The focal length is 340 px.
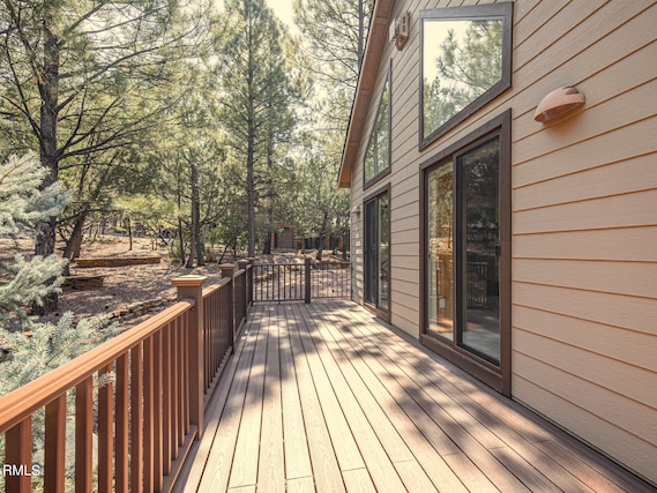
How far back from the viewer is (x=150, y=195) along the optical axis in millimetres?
7976

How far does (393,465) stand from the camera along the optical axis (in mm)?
1686

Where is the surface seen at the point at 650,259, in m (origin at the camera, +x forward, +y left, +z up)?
(1.56, -1.49, -0.06)

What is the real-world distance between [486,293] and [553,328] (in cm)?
74

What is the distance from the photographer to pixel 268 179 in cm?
1219

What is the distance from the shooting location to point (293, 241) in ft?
73.8

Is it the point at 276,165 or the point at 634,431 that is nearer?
the point at 634,431

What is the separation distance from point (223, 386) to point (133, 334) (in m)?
1.68

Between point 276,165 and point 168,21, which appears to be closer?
point 168,21

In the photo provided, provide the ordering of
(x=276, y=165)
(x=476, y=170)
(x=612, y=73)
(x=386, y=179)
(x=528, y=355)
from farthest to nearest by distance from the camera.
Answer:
(x=276, y=165)
(x=386, y=179)
(x=476, y=170)
(x=528, y=355)
(x=612, y=73)

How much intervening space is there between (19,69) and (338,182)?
547 cm

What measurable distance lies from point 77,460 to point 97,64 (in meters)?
5.61

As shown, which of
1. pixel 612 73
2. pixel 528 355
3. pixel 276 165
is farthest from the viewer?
pixel 276 165

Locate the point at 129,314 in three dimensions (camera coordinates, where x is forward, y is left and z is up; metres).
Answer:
(5.78, 3.44, -1.18)

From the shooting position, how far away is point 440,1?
11.5 ft

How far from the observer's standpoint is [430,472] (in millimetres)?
1635

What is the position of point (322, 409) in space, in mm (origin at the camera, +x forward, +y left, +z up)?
(2285, 41, -1110)

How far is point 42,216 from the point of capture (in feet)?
8.89

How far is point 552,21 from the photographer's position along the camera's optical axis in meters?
2.11

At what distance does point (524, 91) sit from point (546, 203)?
822 millimetres

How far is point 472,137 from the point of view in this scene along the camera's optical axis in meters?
2.87

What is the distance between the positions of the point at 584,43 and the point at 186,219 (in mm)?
11824

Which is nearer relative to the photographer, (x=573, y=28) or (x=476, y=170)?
(x=573, y=28)
